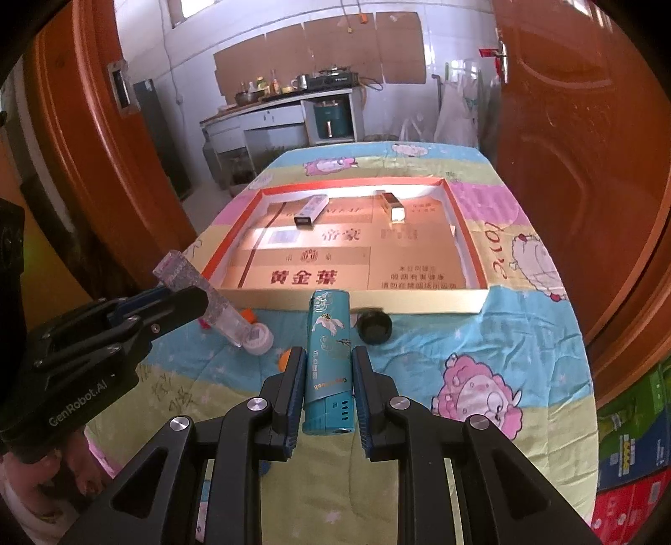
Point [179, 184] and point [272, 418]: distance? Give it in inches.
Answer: 119.0 in
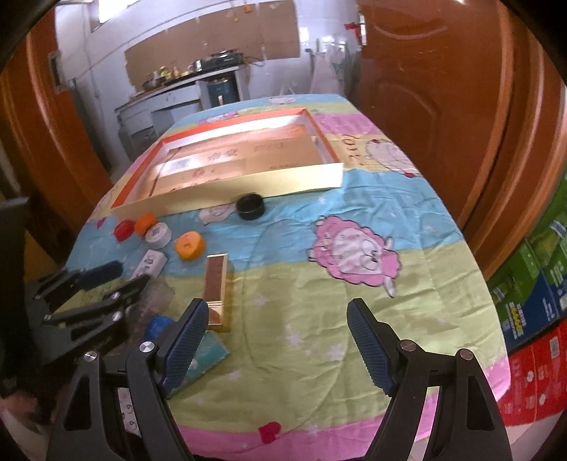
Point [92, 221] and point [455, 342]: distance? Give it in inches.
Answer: 19.4 in
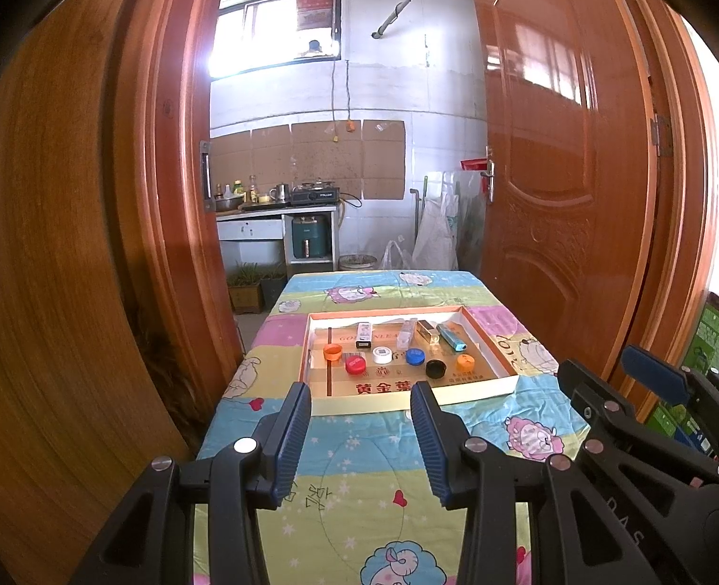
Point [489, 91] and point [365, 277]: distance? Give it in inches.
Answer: 39.3 in
